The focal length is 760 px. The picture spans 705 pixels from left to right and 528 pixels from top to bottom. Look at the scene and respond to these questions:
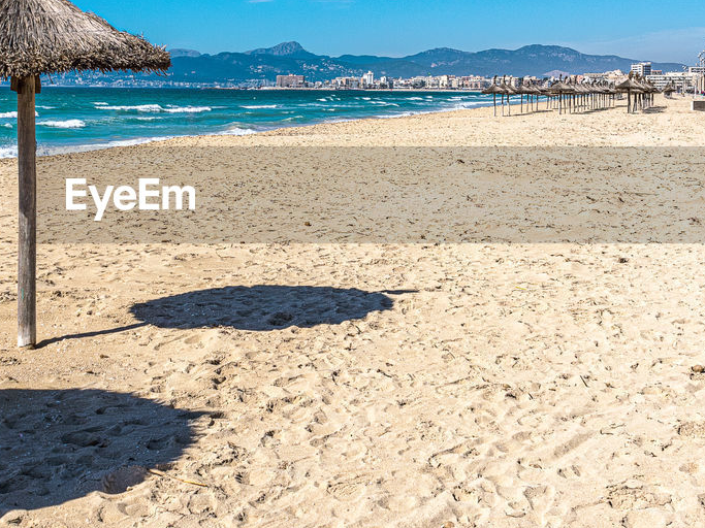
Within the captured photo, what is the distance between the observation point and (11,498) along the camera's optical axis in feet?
10.6

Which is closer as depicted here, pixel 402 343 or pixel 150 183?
pixel 402 343

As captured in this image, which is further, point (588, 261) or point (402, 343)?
point (588, 261)

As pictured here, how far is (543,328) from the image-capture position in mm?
5762

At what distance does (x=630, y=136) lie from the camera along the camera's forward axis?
76.7 ft

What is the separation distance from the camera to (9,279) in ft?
21.5

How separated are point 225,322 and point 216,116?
4819 cm

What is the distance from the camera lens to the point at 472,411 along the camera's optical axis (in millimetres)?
4359

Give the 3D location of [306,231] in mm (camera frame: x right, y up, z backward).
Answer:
(-571, 396, -9215)

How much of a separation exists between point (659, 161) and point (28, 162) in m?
14.5

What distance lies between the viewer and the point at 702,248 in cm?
842

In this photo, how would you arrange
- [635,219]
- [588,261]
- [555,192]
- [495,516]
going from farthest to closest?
1. [555,192]
2. [635,219]
3. [588,261]
4. [495,516]

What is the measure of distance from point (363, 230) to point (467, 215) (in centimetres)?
174

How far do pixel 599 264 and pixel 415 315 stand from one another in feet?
8.18

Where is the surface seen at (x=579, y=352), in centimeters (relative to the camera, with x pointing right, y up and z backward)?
(143, -55, -529)

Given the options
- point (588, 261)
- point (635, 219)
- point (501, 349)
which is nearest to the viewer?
point (501, 349)

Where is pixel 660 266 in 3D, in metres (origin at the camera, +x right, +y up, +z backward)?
(2.79, 0.00, -7.61)

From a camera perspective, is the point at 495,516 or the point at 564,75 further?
the point at 564,75

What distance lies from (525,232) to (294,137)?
18.4 meters

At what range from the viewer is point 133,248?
804 cm

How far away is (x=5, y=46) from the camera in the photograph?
4.09 m

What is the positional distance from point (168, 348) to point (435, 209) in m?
6.25

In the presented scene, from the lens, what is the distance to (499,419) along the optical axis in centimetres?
429
